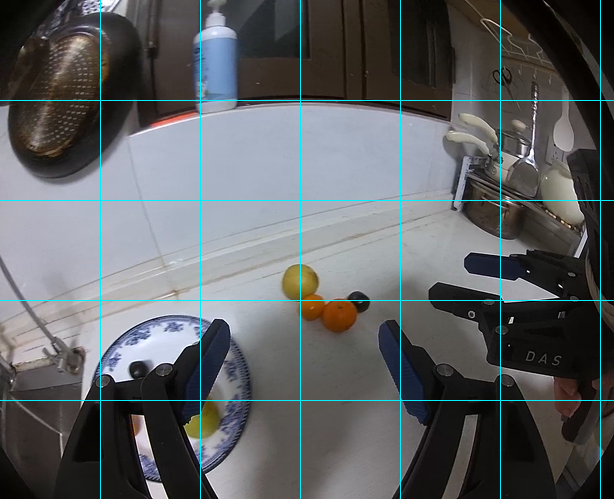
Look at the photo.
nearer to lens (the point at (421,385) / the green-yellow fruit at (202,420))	The point at (421,385)
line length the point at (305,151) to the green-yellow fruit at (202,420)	35.9 cm
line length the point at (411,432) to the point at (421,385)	17.4 cm
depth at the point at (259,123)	27.5 cm
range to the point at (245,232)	35.7 cm
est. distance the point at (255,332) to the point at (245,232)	15.7 cm
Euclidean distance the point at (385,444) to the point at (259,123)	39.8 cm
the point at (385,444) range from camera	16.1 cm
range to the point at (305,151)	32.7 cm
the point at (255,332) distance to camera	27.8 cm
